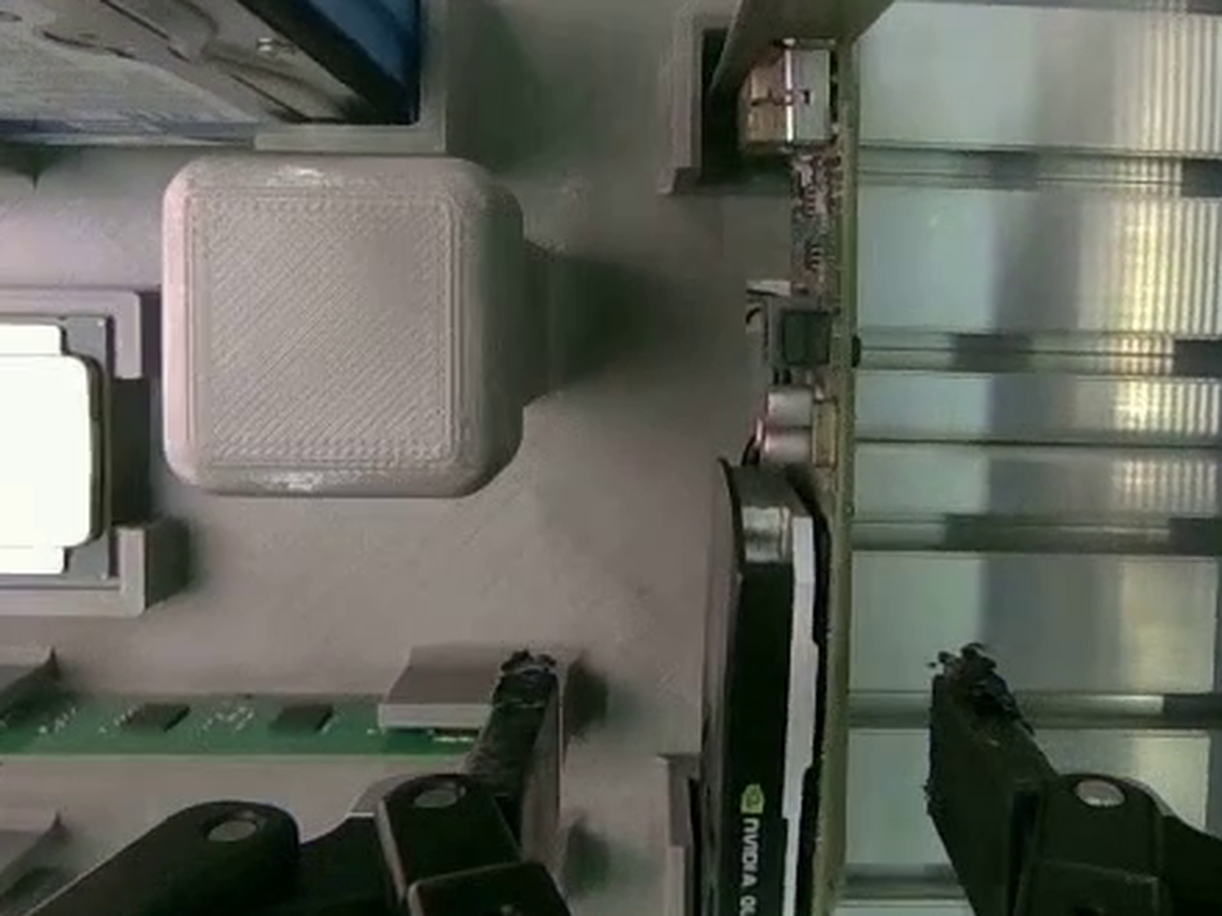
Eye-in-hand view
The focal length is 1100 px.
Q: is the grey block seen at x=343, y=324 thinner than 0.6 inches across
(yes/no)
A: no
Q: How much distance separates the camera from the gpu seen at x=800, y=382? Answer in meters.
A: The depth is 0.166 meters.
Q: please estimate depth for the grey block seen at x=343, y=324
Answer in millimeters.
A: The depth is 90 millimeters.
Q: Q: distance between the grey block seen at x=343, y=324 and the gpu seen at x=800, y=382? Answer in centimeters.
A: Looks like 8.8 centimeters.
